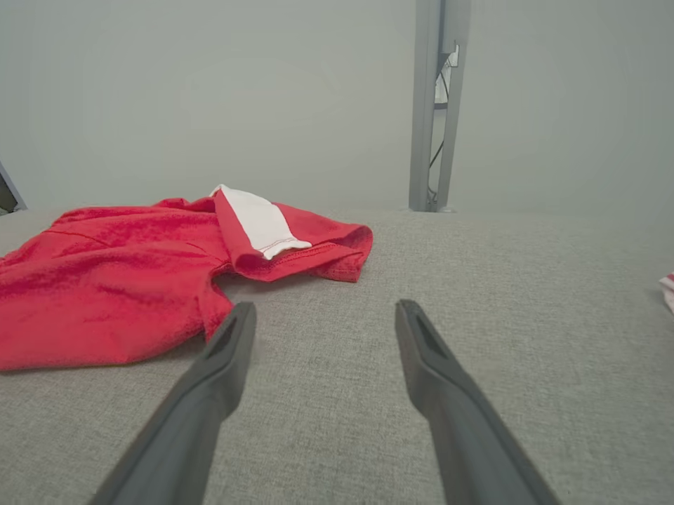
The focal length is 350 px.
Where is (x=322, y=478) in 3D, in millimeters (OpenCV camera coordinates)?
(-6, 94, 135)

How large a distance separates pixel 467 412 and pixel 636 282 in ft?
0.799

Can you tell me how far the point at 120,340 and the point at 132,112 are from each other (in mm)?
635

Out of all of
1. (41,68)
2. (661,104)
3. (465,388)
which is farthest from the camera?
(41,68)

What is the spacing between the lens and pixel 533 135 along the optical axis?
1.844ft

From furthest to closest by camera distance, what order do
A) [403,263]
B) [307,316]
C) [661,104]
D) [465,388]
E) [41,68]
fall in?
1. [41,68]
2. [661,104]
3. [403,263]
4. [307,316]
5. [465,388]

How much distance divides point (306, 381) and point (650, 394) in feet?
0.540

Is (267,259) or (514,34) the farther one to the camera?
(514,34)

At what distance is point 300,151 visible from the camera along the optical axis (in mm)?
645

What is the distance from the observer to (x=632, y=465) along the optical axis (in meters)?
0.131

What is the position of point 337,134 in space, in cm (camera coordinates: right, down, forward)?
(-0.1, -20.6, 62.1)

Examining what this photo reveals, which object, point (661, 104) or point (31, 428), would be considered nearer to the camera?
point (31, 428)

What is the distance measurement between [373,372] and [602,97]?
1.871ft

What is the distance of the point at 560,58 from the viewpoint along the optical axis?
507mm

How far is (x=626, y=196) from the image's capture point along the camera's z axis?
22.42 inches

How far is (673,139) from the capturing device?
517mm

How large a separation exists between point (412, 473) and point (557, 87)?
23.05 inches

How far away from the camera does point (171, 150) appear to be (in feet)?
2.272

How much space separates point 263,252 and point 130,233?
0.122 m

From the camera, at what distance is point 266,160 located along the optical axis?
66.7 centimetres

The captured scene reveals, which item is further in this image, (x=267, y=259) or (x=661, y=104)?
(x=661, y=104)

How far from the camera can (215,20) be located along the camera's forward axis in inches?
22.45

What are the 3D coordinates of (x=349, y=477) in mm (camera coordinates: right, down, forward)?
(5, 93, 134)
